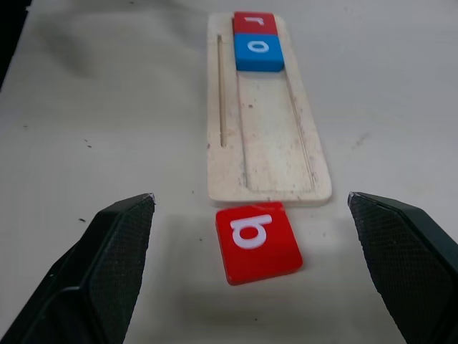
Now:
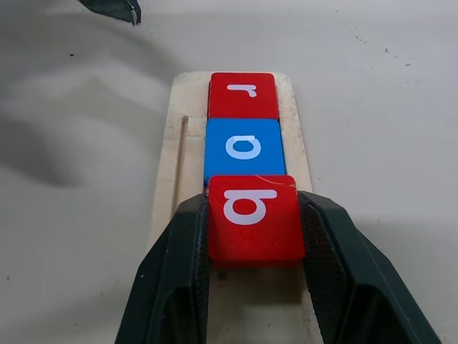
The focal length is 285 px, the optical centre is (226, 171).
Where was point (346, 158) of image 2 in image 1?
[319, 58]
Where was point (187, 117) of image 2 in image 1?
[220, 35]
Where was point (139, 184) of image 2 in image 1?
[195, 66]
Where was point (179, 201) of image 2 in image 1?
[222, 72]
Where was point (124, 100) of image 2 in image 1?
[177, 27]
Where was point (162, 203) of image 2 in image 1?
[212, 73]
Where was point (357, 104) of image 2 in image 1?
[326, 34]
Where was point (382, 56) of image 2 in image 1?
[343, 10]
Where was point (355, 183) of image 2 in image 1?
[324, 69]
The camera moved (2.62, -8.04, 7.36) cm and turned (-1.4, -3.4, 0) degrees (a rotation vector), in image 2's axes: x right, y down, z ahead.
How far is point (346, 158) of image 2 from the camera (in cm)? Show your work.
Match in image 1: (319, 58)
Lens distortion: small
Without the rotation = (319, 58) rotated by (1.4, 3.4, 0) degrees = (339, 47)
Disparity in y = 47 - 158 = -111 px
Pixels from centre = 47 - 171 = -124 px
Depth = (focal length · move down - pixels from centre · move ahead) / disparity = (285 · (-8.04) - (-124) · 7.36) / (-111) = (-2291.4 - (-912.64)) / (-111) = -1378.76 / (-111) = 12.4 cm
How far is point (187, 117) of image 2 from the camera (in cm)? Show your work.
Match in image 1: (220, 35)
Lens distortion: small
Without the rotation = (220, 35) rotated by (1.4, 3.4, 0) degrees = (237, 26)
Disparity in y = 26 - 117 = -91 px
Pixels from centre = 26 - 171 = -145 px
Depth = (focal length · move down - pixels from centre · move ahead) / disparity = (285 · (-8.04) - (-145) · 7.36) / (-91) = (-2291.4 - (-1067.2)) / (-91) = -1224.2 / (-91) = 13.5 cm
